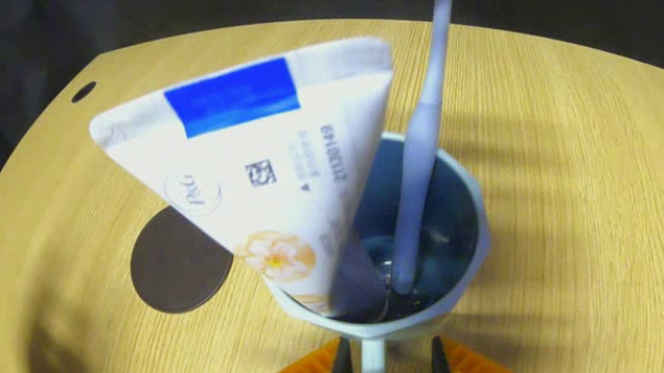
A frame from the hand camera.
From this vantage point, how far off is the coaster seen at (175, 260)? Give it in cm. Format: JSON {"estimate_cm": 22.8}
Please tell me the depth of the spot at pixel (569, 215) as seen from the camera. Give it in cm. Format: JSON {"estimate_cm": 18.8}
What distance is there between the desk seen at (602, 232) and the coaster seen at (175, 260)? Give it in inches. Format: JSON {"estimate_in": 12.2}
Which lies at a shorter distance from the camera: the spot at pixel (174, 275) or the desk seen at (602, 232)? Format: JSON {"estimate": "desk seen at (602, 232)"}
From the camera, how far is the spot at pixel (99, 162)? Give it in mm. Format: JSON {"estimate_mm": 324}
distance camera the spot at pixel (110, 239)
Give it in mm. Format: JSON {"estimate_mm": 254}
